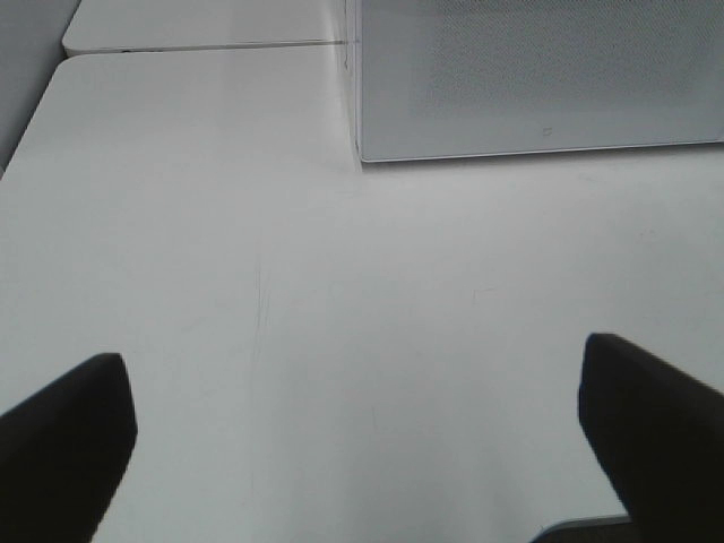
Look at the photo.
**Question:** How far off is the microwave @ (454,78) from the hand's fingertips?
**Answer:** Around 15.3 inches, I'd say.

